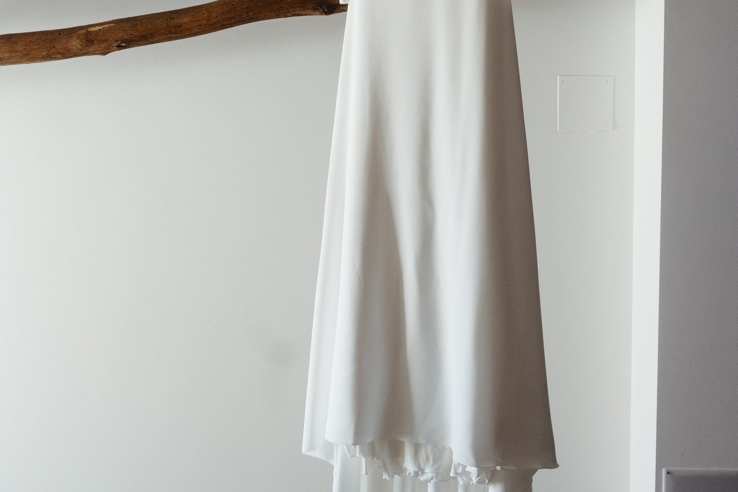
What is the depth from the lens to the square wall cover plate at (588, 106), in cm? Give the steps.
Opposite edges: (585, 75), (585, 131)
Physical span parallel to the image plane ≈ 14.5 cm
Span in the image = 131 - 75 = 56 px
Focal length ≈ 840 px
Distance = focal length · physical span / span in the image = 840 · 14.5 / 56 = 217.5 cm
